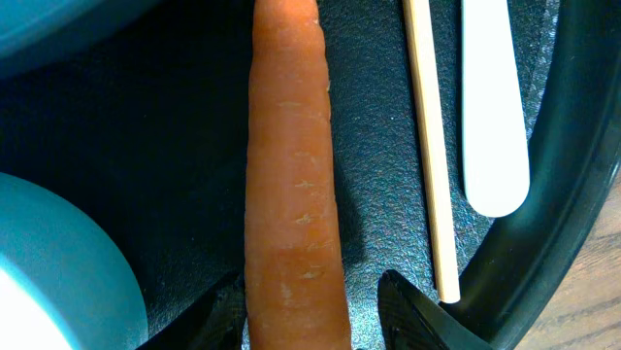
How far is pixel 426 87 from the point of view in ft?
0.320

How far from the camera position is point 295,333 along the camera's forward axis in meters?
0.072

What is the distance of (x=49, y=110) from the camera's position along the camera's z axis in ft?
0.293

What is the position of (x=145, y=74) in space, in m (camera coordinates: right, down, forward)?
(-0.049, -0.029, 0.091)

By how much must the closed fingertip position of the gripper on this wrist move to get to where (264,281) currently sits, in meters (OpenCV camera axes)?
(-0.011, -0.008, -0.020)

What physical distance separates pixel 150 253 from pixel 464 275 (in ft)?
0.351

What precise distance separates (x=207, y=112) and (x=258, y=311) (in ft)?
0.191

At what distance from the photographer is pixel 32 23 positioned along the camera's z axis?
73mm

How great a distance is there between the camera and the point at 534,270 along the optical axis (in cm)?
10.3

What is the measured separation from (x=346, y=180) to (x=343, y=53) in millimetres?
40

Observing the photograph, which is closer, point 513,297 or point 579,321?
point 513,297

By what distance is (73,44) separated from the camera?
0.085 meters

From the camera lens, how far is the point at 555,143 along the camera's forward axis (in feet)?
0.346

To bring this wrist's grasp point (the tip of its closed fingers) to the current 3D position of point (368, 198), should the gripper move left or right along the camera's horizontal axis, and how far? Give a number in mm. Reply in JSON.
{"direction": "right", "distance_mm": 19}

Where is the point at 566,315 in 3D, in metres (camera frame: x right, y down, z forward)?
(0.104, 0.058, 0.128)

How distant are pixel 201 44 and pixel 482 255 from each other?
116 mm

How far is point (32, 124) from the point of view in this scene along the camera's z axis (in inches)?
3.52

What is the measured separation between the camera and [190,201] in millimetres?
98

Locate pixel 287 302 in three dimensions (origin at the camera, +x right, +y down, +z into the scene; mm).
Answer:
(-6, 30, 73)

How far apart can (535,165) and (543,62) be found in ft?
0.113

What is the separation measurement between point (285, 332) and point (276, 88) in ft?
0.190

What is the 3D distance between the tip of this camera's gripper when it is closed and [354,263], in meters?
0.020

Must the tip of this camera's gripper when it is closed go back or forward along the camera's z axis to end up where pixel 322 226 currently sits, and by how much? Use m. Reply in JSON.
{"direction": "back", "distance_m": 0.017}
